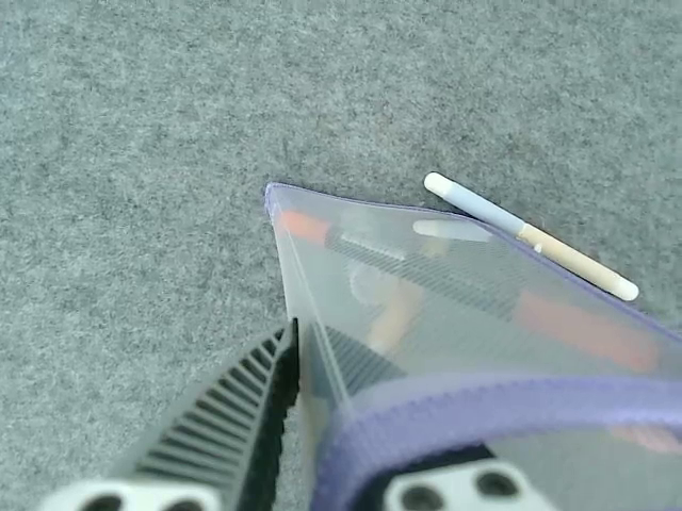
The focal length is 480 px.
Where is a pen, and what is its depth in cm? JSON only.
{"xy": [437, 183], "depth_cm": 28.1}
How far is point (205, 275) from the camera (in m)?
0.264
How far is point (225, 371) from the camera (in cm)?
11.1
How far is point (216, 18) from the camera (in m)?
0.291
